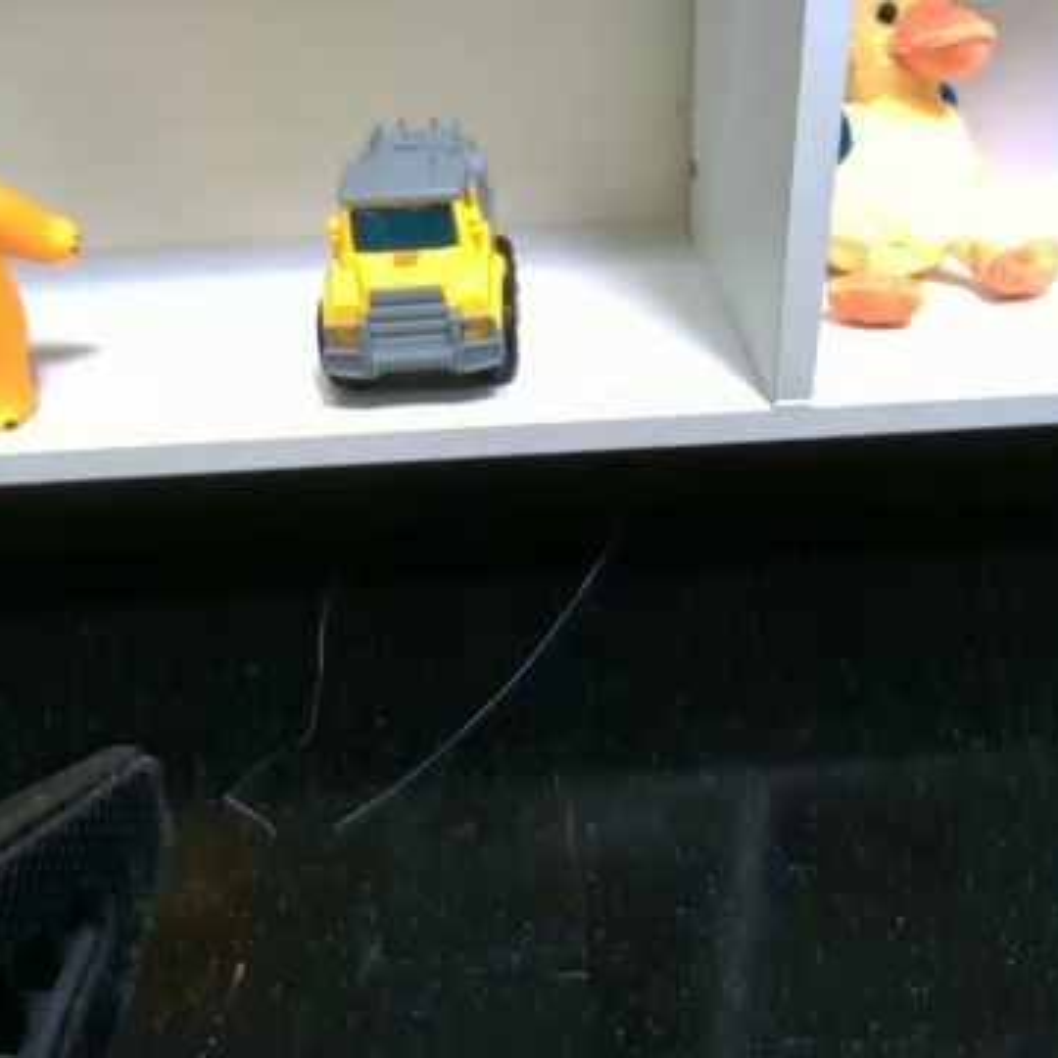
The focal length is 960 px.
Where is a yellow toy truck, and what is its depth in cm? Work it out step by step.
Location: (424, 263)
Edge pixels: (330, 254), (509, 254)
Apparent size = 509 − 330 = 179 px
Real size ≈ 5.6 cm
Distance = focal length × real size / apparent size = 960 × 5.6 / 179 = 30.0 cm
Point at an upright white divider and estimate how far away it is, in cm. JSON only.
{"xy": [753, 177], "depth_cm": 30.9}
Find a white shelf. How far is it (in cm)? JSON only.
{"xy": [230, 398], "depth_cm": 31.9}
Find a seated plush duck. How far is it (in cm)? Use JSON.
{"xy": [918, 163], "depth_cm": 35.4}
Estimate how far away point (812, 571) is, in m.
0.388
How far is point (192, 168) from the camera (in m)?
0.434
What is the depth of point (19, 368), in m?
0.306
